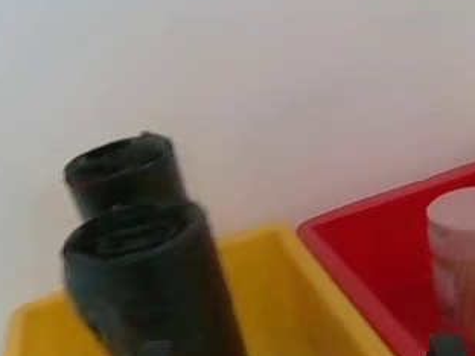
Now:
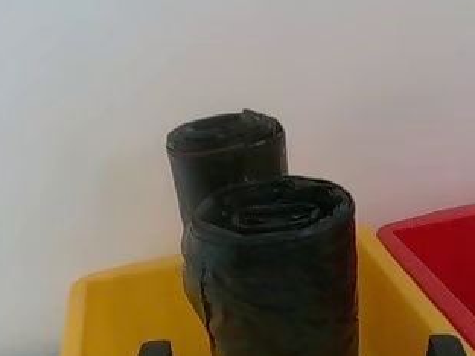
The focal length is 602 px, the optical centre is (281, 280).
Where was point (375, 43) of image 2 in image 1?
[270, 50]
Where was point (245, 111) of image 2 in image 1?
[143, 134]
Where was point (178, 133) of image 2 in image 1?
[74, 165]
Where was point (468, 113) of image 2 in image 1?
[373, 104]
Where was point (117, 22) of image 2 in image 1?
[14, 61]
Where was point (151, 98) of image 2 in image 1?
[59, 129]
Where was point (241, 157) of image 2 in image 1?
[132, 181]
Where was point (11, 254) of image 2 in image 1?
out of view
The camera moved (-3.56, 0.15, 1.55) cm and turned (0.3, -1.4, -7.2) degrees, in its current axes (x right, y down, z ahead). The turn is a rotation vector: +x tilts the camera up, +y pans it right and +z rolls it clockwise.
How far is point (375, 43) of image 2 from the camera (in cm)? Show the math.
In image 1: (270, 50)
Lens distortion: small
With the camera's turn undone = (270, 50) rotated by (-0.3, 1.4, 7.2) degrees = (313, 55)
Parallax in x = 313 - 375 = -62 px
Pixels from centre = 313 - 281 = 32 px
Depth = (focal length × move right - pixels from centre × move ahead) / parallax = (602 × (-3.56) - 32 × 1.55) / (-62) = (-2143.12 - 49.6) / (-62) = -2192.72 / (-62) = 35.4 cm
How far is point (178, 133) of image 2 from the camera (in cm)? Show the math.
In image 1: (74, 165)
Lens distortion: small
With the camera's turn undone = (74, 165) rotated by (-0.3, 1.4, 7.2) degrees = (106, 145)
Parallax in x = 106 - 178 = -72 px
Pixels from centre = 106 - 281 = -175 px
Depth = (focal length × move right - pixels from centre × move ahead) / parallax = (602 × (-3.56) - (-175) × 1.55) / (-72) = (-2143.12 - (-271.25)) / (-72) = -1871.87 / (-72) = 26.0 cm
